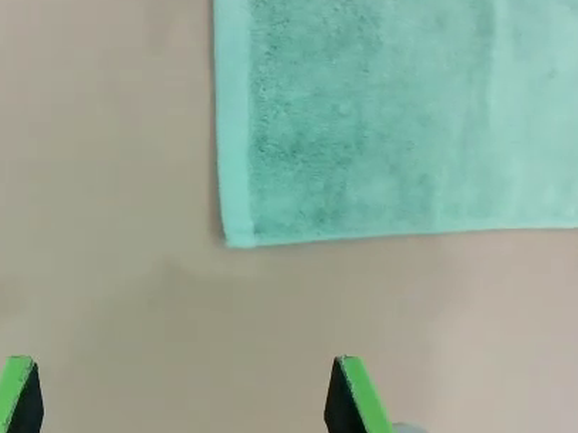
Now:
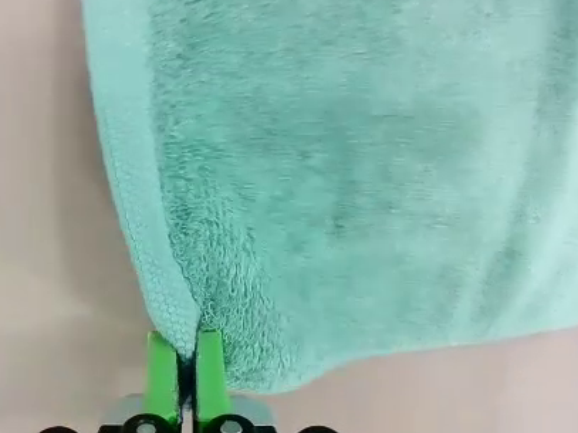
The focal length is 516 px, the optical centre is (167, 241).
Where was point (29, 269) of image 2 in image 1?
[163, 173]
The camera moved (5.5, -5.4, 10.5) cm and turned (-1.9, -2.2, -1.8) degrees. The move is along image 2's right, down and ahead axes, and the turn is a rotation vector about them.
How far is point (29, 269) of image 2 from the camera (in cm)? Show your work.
In image 1: (163, 173)
Lens distortion: small
With the camera's turn undone = (163, 173) rotated by (1.9, 2.2, 1.8) degrees = (185, 156)
Parallax in x = 185 - 29 = 156 px
Pixels from centre = 185 - 167 = 18 px
Depth = (focal length * move right - pixels from centre * move ahead) / parallax = (516 * 5.5 - 18 * 10.5) / 156 = (2838 - 189) / 156 = 2649 / 156 = 17.0 cm
